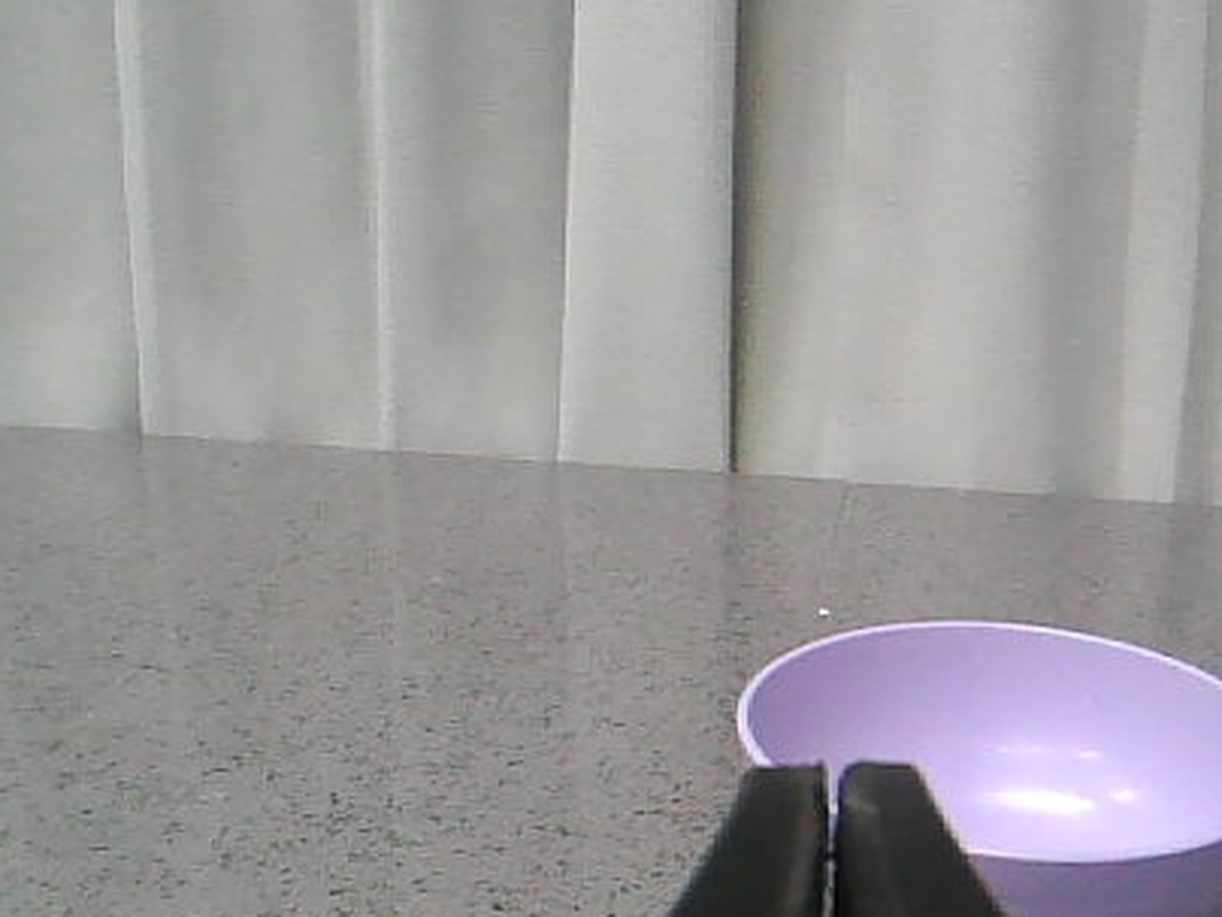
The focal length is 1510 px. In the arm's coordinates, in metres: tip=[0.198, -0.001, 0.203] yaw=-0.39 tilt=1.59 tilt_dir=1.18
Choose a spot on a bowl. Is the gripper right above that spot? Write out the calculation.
Bowl: at (1035, 785)
Where the gripper would land: below the picture
Error right in the picture ~ 0.060 m
Error up in the picture ~ 0.260 m
Picture right, in the arm's axes = (cos(yaw), sin(yaw)) = (cos(-0.39), sin(-0.39)) = (0.925, -0.380)
Picture up, in the arm's axes = (-sin(yaw), cos(yaw)) = (0.380, 0.925)
Move = error right * picture right + error up * picture up = 0.060 * (0.925, -0.380) + 0.260 * (0.380, 0.925) = (0.154, 0.218) m
Goal = tip + move = (0.198, -0.001) + (0.154, 0.218) = (0.352, 0.217) m
Distance to move = sqrt(0.154**2 + 0.218**2) = 0.267 m
Lined up (within 0.02 m)? 0.267 >= 0.02, so no
